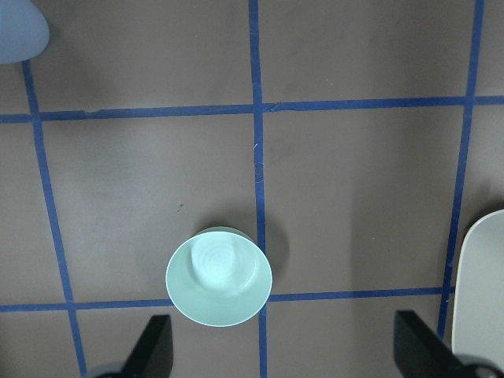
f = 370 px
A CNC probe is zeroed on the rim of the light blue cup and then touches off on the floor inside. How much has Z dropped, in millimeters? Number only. 41
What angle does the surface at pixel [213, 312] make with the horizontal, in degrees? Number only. 71
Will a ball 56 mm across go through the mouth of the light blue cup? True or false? True
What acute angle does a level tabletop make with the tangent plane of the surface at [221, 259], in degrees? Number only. 1
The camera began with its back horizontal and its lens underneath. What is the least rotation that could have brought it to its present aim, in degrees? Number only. 15
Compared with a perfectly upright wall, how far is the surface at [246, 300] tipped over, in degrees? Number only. 20
